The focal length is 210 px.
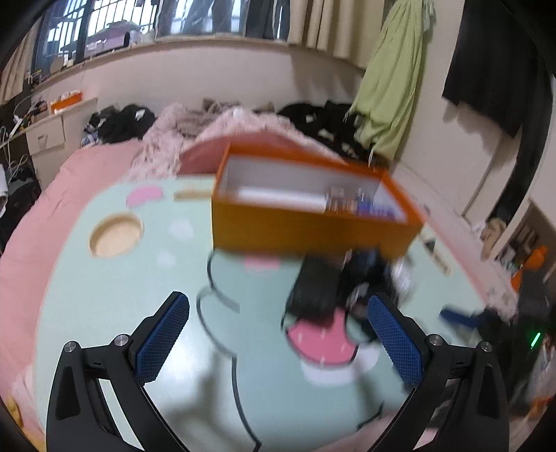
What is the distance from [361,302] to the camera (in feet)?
0.542

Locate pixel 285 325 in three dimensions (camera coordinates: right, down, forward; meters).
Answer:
(0.008, 0.079, 0.172)

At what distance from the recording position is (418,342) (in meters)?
0.061

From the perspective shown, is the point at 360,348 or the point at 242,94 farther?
the point at 242,94

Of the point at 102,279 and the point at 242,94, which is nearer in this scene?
the point at 102,279

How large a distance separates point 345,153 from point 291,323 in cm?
117.7

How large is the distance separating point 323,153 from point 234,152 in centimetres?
56.9

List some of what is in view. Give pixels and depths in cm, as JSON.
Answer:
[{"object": "table", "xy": [104, 295], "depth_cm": 14.9}, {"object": "orange box", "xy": [306, 232], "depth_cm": 20.5}]

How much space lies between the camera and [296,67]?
105.6cm

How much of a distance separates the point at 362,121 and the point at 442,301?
1.176 m

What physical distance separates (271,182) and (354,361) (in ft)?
0.804

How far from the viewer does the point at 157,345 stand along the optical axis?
71mm

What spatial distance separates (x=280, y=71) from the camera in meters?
1.058

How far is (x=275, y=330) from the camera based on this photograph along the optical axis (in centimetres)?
16.7

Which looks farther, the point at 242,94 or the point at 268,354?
the point at 242,94

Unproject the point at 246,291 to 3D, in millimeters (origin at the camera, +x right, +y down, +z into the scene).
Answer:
(-28, 53, 190)

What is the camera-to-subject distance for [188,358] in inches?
5.27

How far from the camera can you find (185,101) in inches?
41.01
